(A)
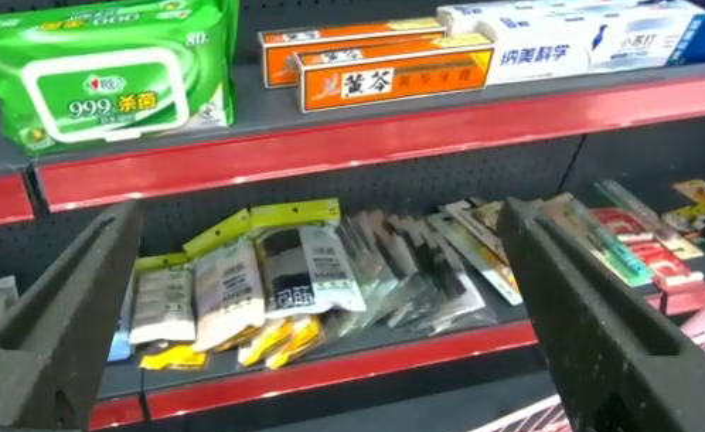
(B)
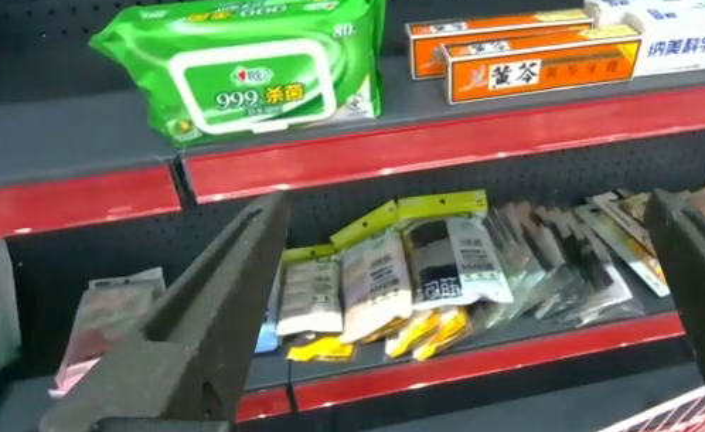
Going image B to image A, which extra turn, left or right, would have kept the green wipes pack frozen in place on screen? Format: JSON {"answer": "left"}
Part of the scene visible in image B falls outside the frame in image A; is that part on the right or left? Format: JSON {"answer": "left"}
